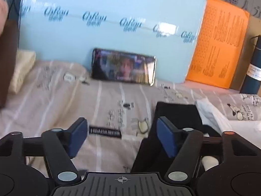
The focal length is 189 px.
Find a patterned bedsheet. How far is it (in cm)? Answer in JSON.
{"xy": [77, 103], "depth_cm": 29.8}
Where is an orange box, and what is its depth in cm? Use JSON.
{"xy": [216, 42], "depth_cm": 54.9}
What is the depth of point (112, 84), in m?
0.415
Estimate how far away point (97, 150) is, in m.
0.212
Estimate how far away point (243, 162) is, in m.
0.060
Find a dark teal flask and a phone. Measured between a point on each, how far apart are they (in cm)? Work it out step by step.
Dark teal flask: at (255, 66), depth ≈ 50.0 cm
Phone: at (124, 69), depth ≈ 44.6 cm
Gap across the image ≈ 42.5 cm
Depth gap = 50.0 − 44.6 = 5.4 cm
Total distance = √(gap across the image² + depth gap²) = √(42.5² + 5.4²) = 42.8 cm
